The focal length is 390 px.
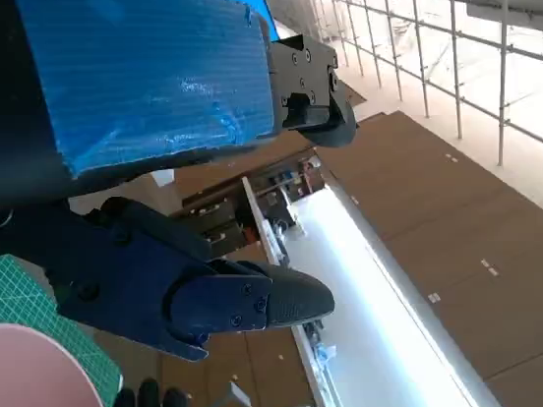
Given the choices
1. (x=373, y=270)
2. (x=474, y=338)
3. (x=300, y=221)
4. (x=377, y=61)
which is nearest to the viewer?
(x=474, y=338)

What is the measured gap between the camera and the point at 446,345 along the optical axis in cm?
181.3

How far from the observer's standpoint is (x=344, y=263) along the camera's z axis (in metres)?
2.750

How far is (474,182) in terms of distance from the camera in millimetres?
2463

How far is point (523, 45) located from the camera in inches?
105.41

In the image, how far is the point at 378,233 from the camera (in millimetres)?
2442

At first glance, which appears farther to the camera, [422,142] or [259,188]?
[259,188]

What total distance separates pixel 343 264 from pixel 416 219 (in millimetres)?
619

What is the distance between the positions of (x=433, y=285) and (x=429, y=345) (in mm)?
311

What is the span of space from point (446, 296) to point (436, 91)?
103.08 inches

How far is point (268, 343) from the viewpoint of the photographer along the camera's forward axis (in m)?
2.061

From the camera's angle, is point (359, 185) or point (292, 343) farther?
point (359, 185)

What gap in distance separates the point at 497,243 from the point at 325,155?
1676 mm

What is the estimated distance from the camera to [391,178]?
282.1cm

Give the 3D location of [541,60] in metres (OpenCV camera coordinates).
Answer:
(1.821, -0.966, 2.551)

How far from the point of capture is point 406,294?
2145 mm

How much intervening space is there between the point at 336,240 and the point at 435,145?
3.435 ft

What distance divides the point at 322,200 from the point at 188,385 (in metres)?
1.969

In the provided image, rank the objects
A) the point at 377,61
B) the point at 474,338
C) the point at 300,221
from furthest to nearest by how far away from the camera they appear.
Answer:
the point at 377,61, the point at 300,221, the point at 474,338

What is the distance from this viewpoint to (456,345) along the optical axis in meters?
1.717

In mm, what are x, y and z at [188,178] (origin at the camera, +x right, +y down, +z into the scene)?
(-842, -254, 3952)

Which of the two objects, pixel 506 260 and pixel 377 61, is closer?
pixel 506 260

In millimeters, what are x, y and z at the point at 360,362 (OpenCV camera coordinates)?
(499, 890, 2122)
